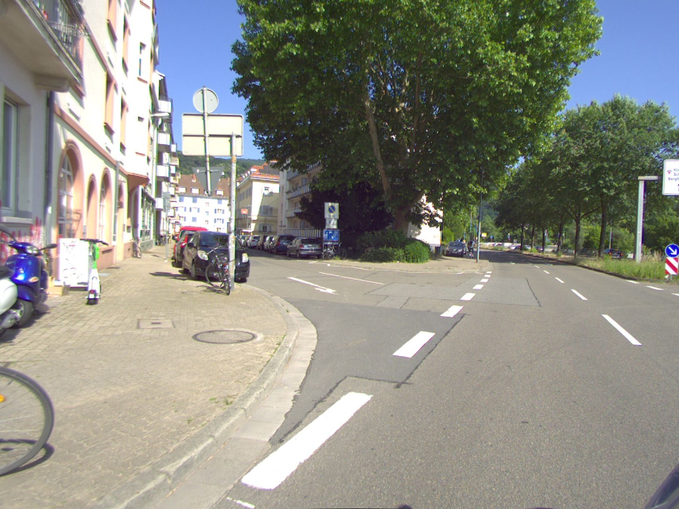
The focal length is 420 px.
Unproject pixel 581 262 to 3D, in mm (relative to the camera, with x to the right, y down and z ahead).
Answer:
(19087, 590, 32412)

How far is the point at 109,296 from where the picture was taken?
355 inches

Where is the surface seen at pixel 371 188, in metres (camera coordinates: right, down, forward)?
(2.58, -5.08, 33.40)

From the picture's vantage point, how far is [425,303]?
9.91 meters

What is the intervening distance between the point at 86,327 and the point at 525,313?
315 inches

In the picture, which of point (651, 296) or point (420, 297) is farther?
point (651, 296)

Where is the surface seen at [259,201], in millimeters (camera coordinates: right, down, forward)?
(-14448, -9286, 77196)

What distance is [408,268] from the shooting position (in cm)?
2221

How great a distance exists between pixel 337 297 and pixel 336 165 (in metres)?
18.3

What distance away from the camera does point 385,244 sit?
1136 inches

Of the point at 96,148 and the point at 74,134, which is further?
the point at 96,148

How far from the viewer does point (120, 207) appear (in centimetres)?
1935

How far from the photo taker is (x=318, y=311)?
8672 mm

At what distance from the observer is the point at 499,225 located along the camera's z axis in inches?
2832

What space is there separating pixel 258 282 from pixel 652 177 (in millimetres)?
28236

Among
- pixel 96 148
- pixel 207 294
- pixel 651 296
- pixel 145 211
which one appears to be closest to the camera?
pixel 207 294

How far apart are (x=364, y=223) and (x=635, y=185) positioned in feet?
69.8

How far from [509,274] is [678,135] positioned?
1861 centimetres

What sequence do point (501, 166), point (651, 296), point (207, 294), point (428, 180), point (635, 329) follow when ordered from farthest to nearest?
1. point (501, 166)
2. point (428, 180)
3. point (651, 296)
4. point (207, 294)
5. point (635, 329)

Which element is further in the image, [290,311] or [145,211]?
[145,211]

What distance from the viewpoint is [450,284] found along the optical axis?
14431mm

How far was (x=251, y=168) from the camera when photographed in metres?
79.6

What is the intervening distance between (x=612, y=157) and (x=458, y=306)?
2762cm
